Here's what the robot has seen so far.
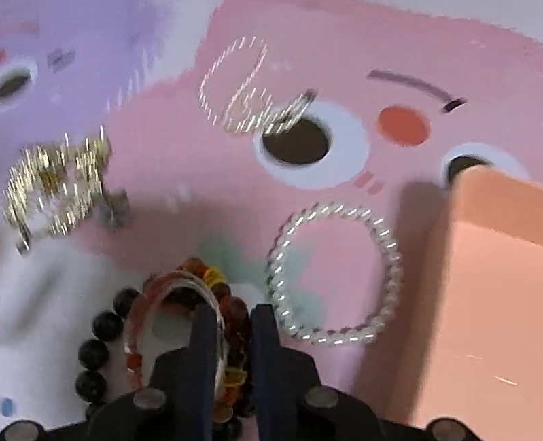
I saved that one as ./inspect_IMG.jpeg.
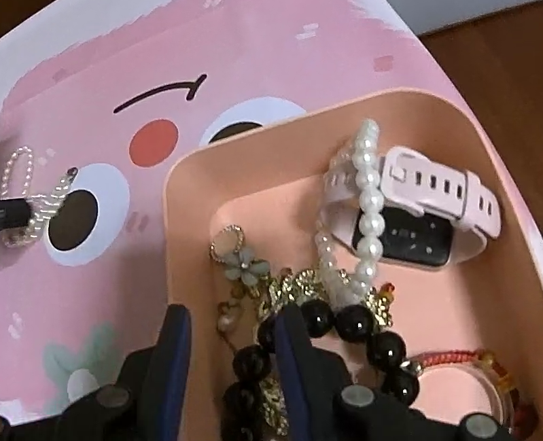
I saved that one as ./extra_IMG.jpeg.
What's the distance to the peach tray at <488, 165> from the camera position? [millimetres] Around 134 mm
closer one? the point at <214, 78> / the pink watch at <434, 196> The pink watch at <434, 196>
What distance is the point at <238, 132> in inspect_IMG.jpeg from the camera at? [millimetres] Around 248 mm
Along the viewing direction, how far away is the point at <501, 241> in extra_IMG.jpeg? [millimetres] Around 136 mm
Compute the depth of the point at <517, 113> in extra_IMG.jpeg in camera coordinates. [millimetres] Around 884 mm
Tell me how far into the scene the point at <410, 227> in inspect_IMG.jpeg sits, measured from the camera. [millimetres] Around 213 mm
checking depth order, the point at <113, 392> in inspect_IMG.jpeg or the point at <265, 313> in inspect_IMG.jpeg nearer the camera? The point at <265, 313> in inspect_IMG.jpeg
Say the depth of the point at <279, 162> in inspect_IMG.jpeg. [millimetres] Around 236 mm
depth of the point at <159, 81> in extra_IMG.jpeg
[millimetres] Around 263 mm
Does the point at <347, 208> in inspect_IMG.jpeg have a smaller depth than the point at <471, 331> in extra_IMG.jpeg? No
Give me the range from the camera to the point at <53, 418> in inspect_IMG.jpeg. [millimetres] Around 165 mm
